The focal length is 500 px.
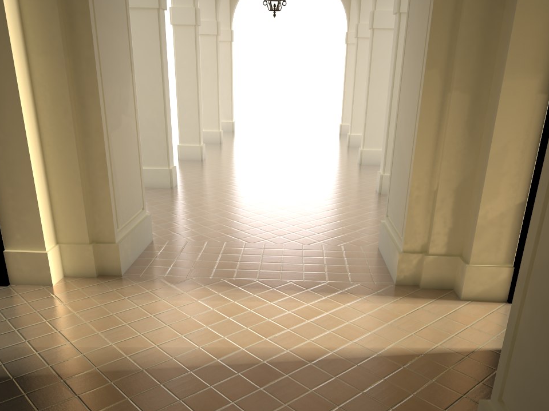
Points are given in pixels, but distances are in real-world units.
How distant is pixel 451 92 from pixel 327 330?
2906 millimetres

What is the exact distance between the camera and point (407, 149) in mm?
6293

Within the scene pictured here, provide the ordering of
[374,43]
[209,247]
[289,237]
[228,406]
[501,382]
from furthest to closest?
[374,43]
[289,237]
[209,247]
[228,406]
[501,382]

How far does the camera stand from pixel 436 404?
3855mm

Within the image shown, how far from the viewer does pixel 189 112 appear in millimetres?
14925

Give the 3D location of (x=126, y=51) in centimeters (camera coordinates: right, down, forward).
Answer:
(-192, -197, 689)

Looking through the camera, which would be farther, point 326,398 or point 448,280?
point 448,280

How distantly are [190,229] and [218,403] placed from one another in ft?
15.9

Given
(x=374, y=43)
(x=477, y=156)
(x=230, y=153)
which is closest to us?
(x=477, y=156)

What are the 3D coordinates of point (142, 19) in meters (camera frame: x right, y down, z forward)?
(-2.62, -3.65, 10.72)

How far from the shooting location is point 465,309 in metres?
5.60

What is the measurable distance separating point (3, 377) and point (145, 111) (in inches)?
308

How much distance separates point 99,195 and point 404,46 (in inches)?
171

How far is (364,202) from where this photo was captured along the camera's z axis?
1050 centimetres

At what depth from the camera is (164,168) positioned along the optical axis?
1141cm

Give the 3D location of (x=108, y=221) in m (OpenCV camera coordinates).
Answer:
(-2.06, 0.20, 6.29)

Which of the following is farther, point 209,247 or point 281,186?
point 281,186

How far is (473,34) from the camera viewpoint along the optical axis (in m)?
5.51

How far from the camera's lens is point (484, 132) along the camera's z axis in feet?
18.7

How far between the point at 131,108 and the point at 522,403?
19.7ft

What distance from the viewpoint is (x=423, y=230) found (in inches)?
242

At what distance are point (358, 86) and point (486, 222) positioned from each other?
13307 mm

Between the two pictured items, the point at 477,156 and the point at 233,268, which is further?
the point at 233,268
